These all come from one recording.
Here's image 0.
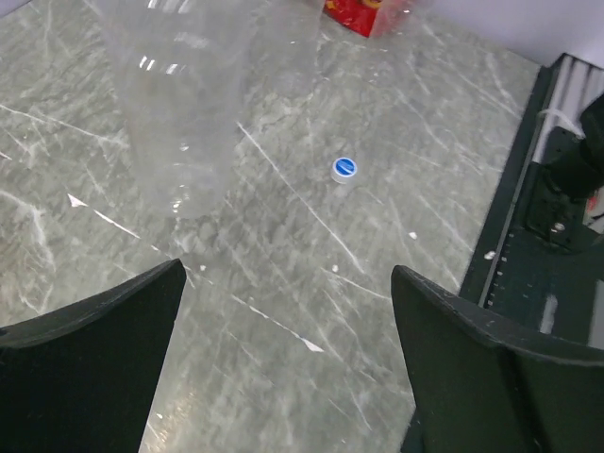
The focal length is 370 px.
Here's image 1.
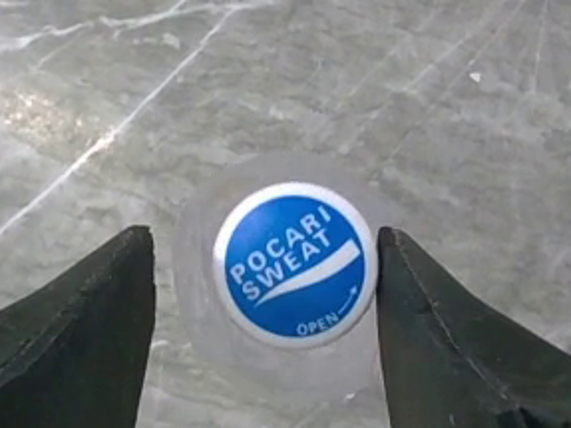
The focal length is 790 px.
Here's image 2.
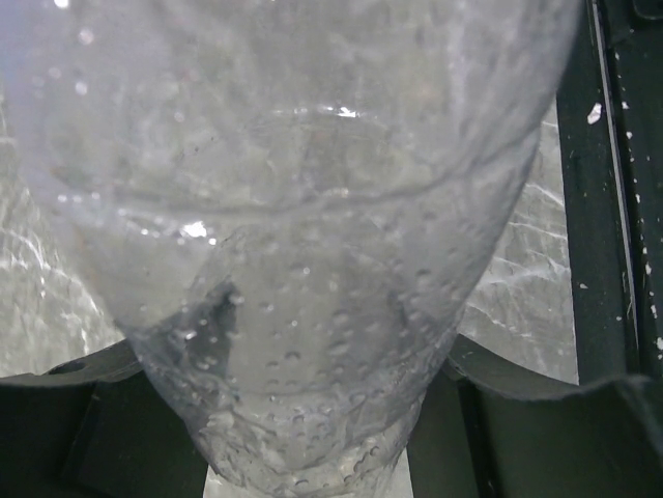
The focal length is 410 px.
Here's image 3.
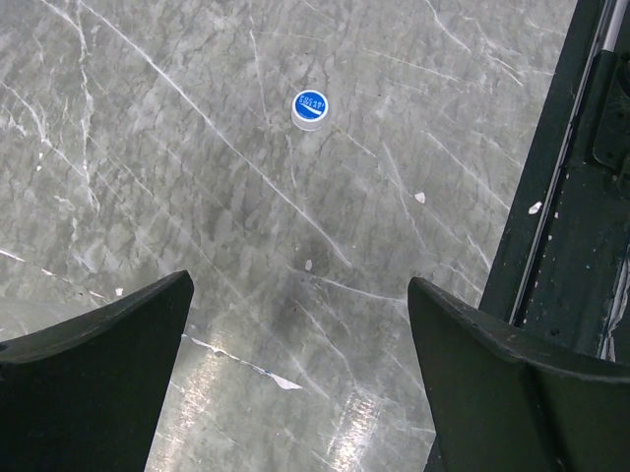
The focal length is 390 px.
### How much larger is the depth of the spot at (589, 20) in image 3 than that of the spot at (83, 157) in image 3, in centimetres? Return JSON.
{"estimate_cm": 5.8}

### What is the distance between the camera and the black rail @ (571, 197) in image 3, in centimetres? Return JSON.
{"estimate_cm": 31.8}

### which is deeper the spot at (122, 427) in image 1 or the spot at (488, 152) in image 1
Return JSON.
{"estimate": "spot at (488, 152) in image 1"}

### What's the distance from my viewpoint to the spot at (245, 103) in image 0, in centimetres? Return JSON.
{"estimate_cm": 49.4}

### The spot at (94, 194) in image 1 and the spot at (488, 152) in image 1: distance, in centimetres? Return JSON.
{"estimate_cm": 17.8}

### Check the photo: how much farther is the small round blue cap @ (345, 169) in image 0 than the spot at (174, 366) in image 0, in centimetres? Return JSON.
{"estimate_cm": 11.1}

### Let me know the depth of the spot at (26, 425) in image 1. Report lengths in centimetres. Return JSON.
{"estimate_cm": 8.3}

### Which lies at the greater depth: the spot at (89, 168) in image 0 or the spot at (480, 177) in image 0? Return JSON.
{"estimate": "spot at (480, 177) in image 0"}

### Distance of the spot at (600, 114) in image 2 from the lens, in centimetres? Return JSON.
{"estimate_cm": 24.9}

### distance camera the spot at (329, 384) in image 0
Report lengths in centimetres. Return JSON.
{"estimate_cm": 35.5}

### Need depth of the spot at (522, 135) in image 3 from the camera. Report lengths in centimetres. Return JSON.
{"estimate_cm": 32.9}

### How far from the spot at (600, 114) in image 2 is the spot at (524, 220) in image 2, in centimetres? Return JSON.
{"estimate_cm": 8.7}

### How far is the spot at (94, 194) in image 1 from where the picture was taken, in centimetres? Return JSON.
{"estimate_cm": 34.5}

